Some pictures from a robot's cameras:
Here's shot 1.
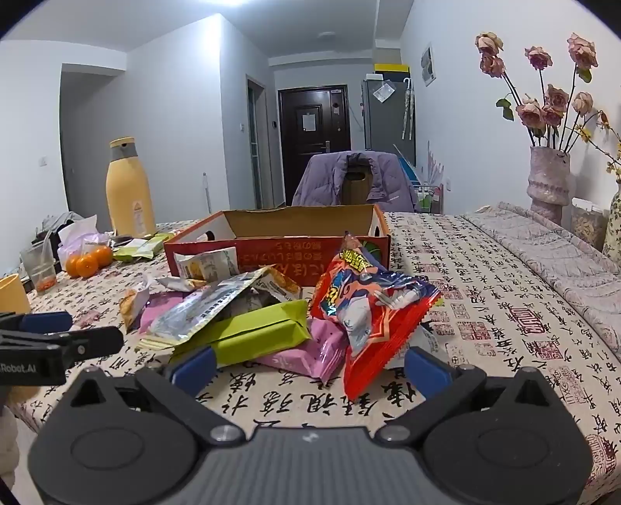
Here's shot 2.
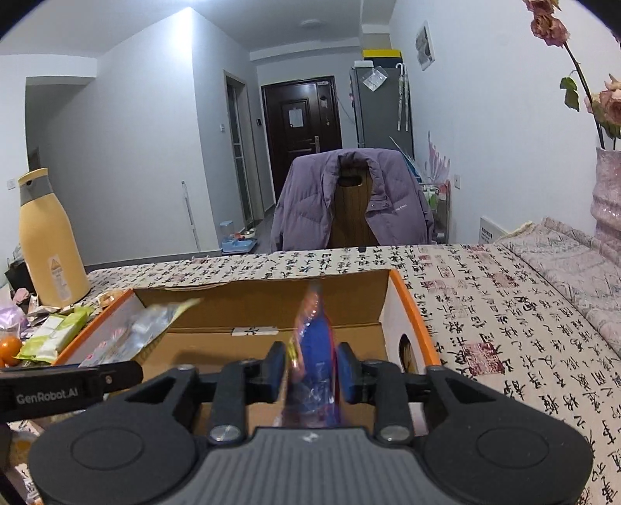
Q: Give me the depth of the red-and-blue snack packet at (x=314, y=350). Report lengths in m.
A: 0.12 m
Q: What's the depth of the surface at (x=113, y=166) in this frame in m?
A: 2.45 m
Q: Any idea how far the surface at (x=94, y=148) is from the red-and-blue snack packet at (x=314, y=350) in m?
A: 3.68 m
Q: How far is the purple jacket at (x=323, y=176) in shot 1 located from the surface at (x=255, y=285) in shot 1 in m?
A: 1.14 m
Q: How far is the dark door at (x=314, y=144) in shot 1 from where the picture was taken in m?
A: 4.58 m
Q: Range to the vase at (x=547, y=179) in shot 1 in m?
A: 0.53 m
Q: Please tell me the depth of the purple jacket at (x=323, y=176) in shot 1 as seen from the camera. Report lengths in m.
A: 1.33 m
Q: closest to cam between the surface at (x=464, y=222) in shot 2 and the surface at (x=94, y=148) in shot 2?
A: the surface at (x=464, y=222) in shot 2
